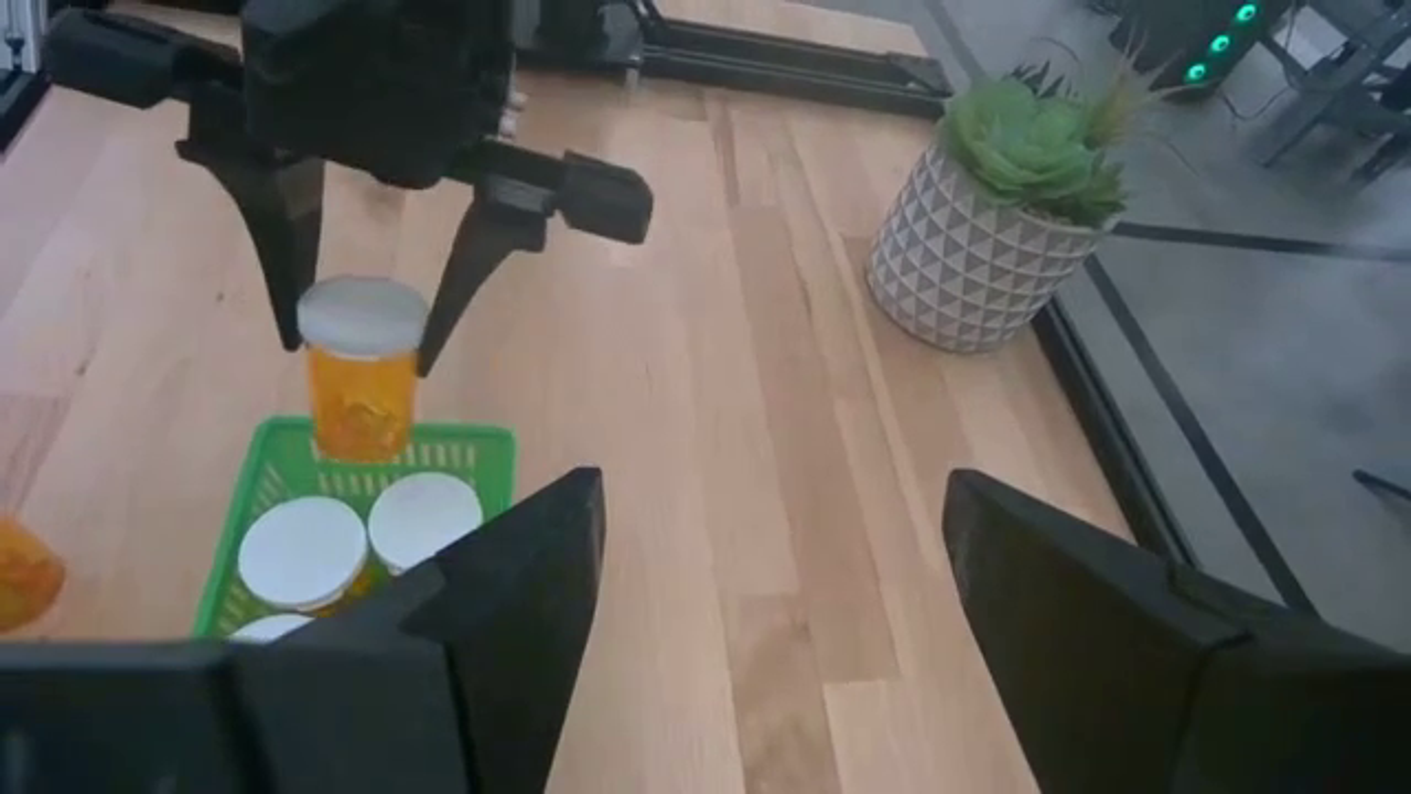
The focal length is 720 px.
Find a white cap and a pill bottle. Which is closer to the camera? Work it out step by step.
White cap: pixel (424, 517), depth ≈ 29.9 cm
Pill bottle: pixel (360, 312), depth ≈ 26.3 cm
Depths: 26.3 < 29.9
Answer: pill bottle
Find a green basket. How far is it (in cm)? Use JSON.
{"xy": [468, 451], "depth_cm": 35.2}
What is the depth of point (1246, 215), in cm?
269.3
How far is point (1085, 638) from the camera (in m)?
0.071
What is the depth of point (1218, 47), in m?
3.021
